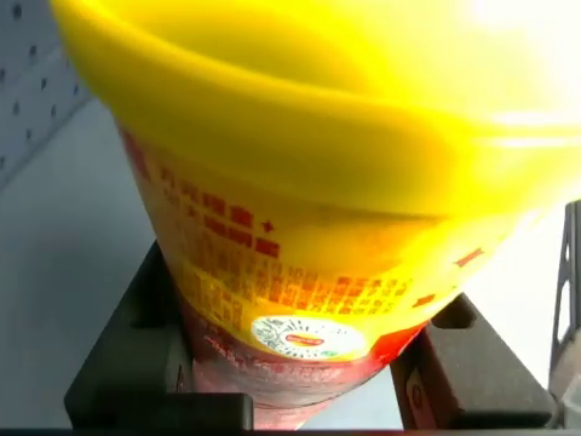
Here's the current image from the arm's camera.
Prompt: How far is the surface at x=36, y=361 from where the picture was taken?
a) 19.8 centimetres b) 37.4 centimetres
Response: a) 19.8 centimetres

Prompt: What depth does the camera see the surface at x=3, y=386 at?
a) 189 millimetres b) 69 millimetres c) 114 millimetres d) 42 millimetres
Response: a) 189 millimetres

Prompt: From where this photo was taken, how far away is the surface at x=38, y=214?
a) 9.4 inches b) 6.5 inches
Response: a) 9.4 inches

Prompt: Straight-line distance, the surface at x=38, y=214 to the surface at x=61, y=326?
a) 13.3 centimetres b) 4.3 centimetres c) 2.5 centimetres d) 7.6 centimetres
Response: d) 7.6 centimetres

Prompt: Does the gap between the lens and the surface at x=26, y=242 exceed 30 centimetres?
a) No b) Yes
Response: a) No

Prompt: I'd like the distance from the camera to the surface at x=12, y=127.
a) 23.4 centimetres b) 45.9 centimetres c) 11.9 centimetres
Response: a) 23.4 centimetres

